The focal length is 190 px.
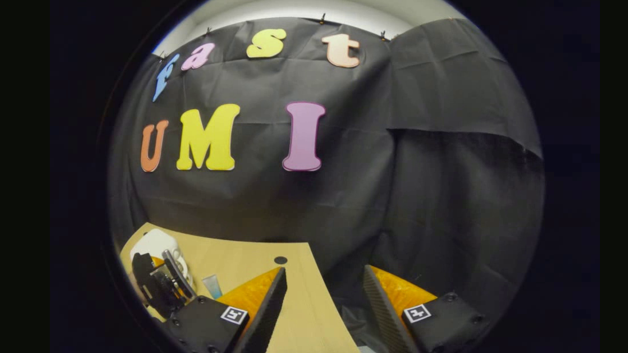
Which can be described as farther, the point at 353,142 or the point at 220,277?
the point at 353,142

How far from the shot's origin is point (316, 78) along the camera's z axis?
0.772m

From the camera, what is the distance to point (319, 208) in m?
0.857

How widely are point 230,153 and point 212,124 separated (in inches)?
7.21

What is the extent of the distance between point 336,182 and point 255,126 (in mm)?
457

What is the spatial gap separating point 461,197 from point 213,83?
1173 millimetres

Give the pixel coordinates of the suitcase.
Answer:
(153,243)

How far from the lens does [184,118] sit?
68.6cm

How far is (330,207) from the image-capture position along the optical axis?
0.866 m

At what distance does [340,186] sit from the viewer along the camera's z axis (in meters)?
0.864

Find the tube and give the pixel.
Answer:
(212, 286)

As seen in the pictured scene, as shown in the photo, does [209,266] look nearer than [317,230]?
Yes

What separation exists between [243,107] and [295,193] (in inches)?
19.62

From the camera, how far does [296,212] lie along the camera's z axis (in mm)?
839

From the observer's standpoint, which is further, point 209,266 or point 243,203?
point 243,203

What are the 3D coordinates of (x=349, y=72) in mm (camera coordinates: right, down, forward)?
(161, -591, 788)

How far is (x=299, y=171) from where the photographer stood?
0.818m

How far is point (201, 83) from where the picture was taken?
684mm

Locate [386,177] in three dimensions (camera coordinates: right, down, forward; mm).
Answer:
(360, -1, 890)
